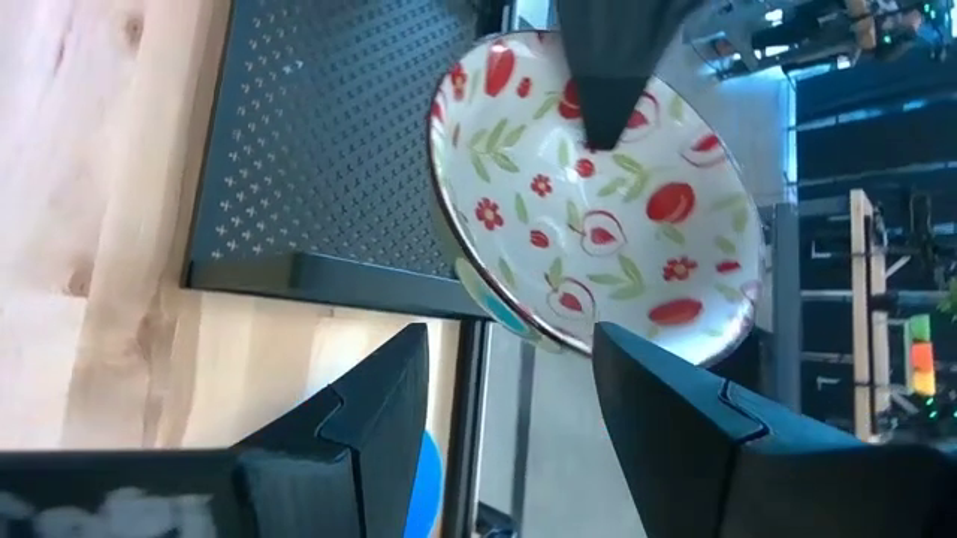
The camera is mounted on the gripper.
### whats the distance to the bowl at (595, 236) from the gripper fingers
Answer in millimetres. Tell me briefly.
The bowl sits 97 mm from the gripper's fingertips.

